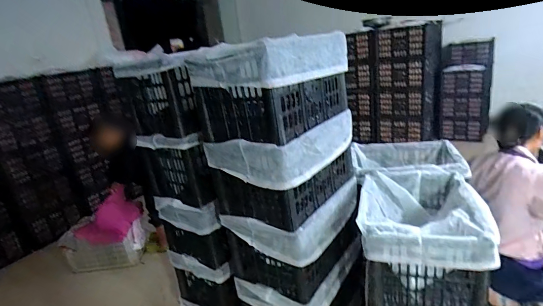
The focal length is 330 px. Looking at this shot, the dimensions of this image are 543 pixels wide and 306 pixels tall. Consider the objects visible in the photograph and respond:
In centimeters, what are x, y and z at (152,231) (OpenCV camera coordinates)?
(-91.8, 60.9, 253.6)

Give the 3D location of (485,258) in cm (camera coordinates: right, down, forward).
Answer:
(57.2, 28.1, 87.7)

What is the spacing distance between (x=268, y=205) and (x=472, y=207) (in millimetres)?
634

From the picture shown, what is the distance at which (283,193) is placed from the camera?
98.7 cm

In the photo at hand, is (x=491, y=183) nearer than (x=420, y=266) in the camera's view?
No

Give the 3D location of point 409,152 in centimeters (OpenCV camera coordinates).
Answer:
(67.9, -0.4, 161.3)

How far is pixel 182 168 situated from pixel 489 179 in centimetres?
130.6

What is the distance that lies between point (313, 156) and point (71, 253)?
7.073ft

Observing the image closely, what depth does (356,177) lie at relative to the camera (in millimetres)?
1375

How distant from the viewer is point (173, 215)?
136.6 cm

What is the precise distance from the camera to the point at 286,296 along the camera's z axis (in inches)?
45.30

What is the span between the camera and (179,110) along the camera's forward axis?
113.6 centimetres

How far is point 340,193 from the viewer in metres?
1.243

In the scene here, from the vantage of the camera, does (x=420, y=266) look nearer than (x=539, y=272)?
Yes

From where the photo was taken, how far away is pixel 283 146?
3.013ft

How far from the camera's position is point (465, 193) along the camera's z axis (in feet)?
3.642

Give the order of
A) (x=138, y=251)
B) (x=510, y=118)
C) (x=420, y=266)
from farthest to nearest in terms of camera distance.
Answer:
(x=138, y=251) > (x=510, y=118) > (x=420, y=266)

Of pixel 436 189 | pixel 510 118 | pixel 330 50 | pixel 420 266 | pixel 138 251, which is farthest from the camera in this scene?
pixel 138 251

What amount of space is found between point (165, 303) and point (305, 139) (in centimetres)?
138.0

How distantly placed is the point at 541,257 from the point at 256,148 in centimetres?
134.1

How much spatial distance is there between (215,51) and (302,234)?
1.998ft

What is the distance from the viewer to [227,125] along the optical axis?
3.413 feet

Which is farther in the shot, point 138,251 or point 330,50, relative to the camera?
point 138,251
